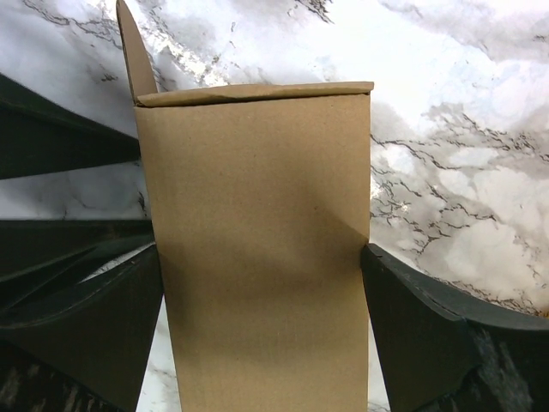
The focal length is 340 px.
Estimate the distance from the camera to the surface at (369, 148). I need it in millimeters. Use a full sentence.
Along the camera's viewing axis, the surface at (369, 148) is 137 mm out.
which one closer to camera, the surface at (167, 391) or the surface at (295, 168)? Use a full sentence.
From the camera's viewpoint, the closer of the surface at (167, 391) and the surface at (295, 168) is the surface at (295, 168).
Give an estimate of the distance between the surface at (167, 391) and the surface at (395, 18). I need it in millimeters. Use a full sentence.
The vector from the surface at (167, 391) to the surface at (395, 18) has a length of 254 mm.
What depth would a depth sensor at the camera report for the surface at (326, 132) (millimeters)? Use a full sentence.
The depth of the surface at (326, 132) is 132 mm.
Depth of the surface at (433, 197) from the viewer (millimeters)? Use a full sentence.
The surface at (433, 197) sits 196 mm from the camera.
